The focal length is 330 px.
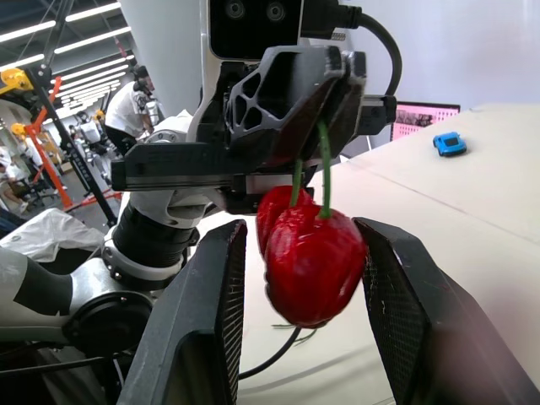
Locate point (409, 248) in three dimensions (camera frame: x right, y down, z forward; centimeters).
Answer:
(3.0, 1.0, 7.2)

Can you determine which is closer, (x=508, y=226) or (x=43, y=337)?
(x=43, y=337)

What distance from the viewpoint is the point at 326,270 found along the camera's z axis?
7.2 centimetres

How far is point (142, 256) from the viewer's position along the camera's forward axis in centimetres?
26.6

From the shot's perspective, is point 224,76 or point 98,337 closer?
point 224,76

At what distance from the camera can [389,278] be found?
7.2 centimetres

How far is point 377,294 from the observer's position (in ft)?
0.26

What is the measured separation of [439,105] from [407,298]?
0.97 metres

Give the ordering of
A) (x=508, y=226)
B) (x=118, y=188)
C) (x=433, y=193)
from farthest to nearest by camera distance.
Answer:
(x=433, y=193) → (x=508, y=226) → (x=118, y=188)

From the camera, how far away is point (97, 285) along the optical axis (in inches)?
10.61

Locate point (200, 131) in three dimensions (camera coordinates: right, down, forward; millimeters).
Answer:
(-32, -32, 151)

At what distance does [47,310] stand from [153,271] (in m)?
0.08

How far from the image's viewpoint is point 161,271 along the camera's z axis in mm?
277

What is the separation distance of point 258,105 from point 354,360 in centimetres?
27.6

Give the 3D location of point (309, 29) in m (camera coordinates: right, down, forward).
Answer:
(0.018, -0.080, 0.154)

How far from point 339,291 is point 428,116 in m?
0.99

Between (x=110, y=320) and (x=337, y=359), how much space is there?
0.20m

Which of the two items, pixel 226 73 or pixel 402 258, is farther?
pixel 226 73

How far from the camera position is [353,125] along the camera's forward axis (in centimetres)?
7.8

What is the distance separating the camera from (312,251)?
0.240 feet

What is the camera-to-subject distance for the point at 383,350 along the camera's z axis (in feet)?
0.25

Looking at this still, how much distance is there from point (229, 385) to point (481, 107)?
872mm

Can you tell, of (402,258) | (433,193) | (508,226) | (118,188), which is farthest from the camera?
(433,193)
